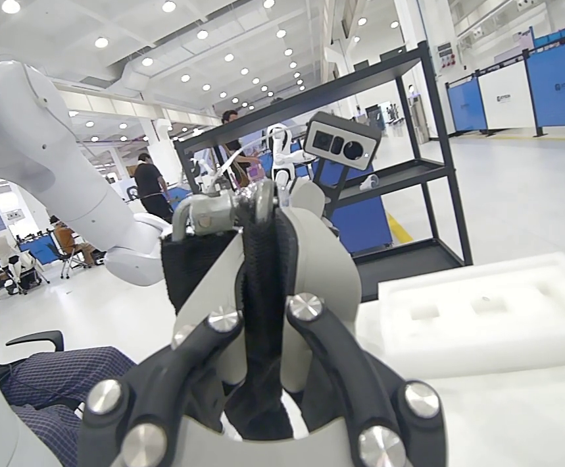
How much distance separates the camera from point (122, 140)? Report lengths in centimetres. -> 635.5 centimetres
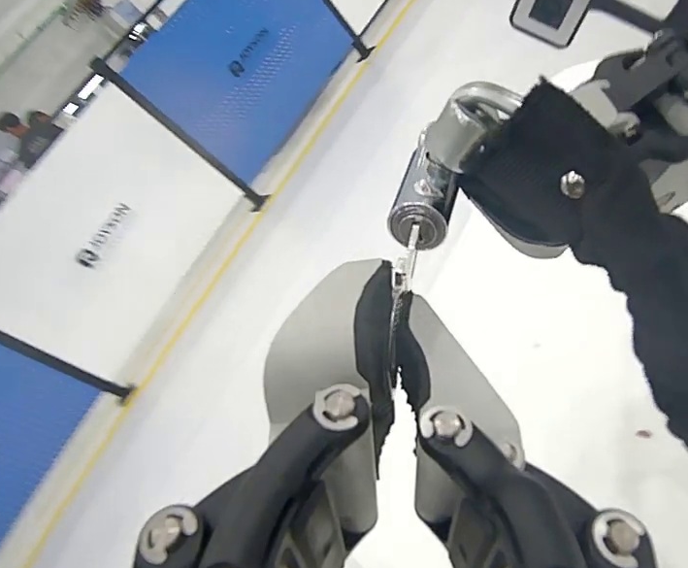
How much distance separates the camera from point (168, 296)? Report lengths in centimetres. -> 287.4 centimetres
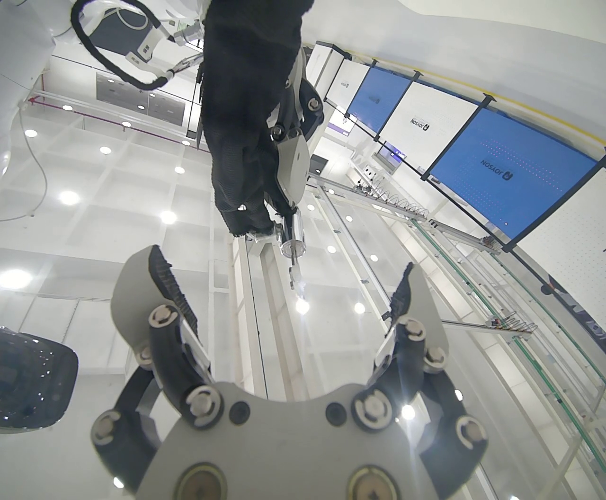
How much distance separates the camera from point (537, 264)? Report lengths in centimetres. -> 206.0 centimetres
